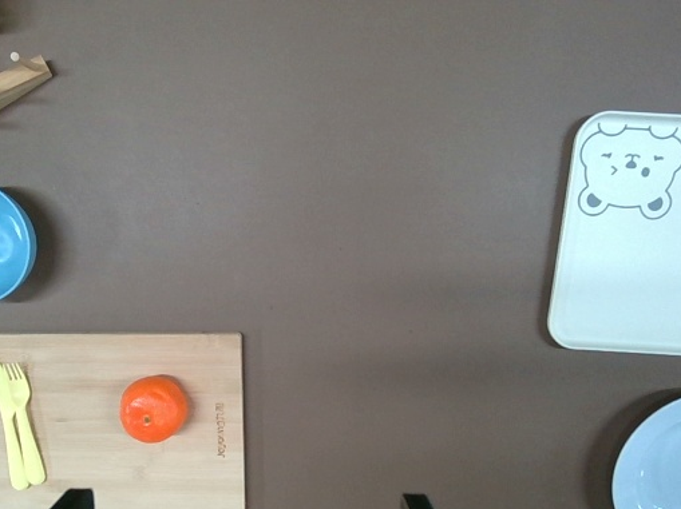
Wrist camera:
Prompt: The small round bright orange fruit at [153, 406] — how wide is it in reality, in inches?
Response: 2.9 in

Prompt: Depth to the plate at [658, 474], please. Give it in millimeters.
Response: 627 mm

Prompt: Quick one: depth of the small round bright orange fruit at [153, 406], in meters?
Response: 0.572 m

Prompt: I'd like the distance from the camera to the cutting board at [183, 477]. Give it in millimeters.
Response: 643 mm

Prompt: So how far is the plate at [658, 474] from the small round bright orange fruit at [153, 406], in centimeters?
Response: 61.2 cm

